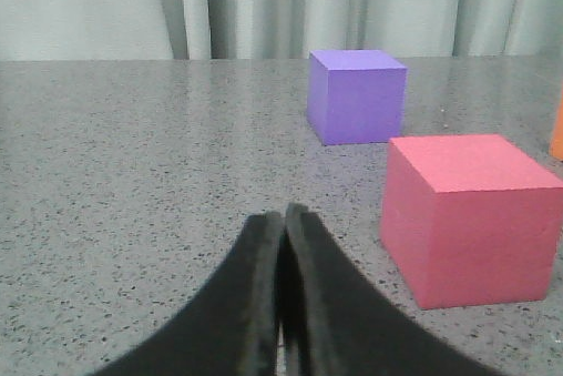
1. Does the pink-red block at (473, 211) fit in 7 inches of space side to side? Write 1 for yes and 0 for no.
1
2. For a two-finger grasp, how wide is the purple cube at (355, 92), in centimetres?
About 7.7 centimetres across.
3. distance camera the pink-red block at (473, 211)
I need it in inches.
About 9.0 inches.
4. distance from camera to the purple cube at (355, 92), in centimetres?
40.0 centimetres or so.
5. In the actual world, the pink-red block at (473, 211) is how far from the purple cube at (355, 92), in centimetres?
It's about 18.4 centimetres.
